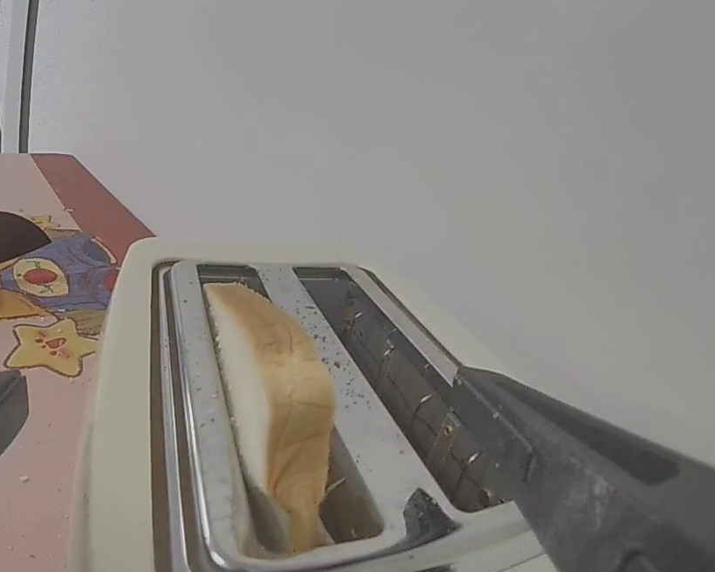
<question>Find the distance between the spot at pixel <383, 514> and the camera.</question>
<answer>4 inches or so.</answer>
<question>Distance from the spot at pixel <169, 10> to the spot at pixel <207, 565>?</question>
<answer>It comes to 25 inches.</answer>
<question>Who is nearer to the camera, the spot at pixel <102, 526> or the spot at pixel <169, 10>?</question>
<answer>The spot at pixel <102, 526> is the nearer one.</answer>
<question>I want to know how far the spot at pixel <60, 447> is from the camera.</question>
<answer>The camera is 10 inches from the spot at pixel <60, 447>.</answer>
